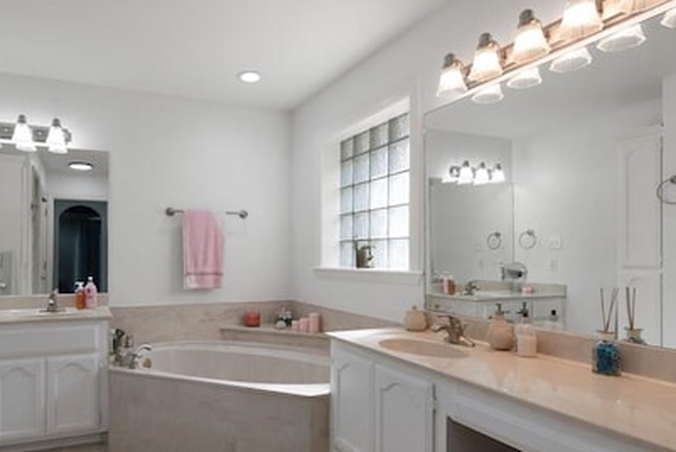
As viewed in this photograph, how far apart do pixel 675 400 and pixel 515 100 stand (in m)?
1.28

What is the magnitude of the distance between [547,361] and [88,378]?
8.35 ft

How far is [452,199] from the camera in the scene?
237cm

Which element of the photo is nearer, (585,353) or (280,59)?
(585,353)

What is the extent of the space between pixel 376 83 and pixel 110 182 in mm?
2067

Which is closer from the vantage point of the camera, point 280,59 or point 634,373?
point 634,373

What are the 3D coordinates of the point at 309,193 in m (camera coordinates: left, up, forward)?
(0.27, 0.26, 3.63)

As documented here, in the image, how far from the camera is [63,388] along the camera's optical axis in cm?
241

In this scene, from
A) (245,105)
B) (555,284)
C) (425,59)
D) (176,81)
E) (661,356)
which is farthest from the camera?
(245,105)

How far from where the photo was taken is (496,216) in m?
2.18

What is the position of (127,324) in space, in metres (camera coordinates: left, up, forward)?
(1.65, -0.77, 3.09)

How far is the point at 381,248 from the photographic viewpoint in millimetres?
3112

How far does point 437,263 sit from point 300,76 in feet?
5.61

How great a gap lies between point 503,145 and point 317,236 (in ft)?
5.45

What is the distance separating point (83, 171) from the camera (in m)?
3.04

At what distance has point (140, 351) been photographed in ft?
9.58

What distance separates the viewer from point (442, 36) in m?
2.42

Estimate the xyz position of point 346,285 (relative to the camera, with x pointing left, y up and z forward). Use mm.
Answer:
(-31, -436, 3125)

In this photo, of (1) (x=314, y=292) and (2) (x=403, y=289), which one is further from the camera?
(1) (x=314, y=292)

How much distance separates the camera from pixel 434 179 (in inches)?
96.0

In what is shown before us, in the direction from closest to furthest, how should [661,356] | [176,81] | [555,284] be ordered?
[661,356] < [555,284] < [176,81]

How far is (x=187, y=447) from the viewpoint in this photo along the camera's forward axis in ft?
7.67

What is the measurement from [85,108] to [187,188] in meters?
0.97
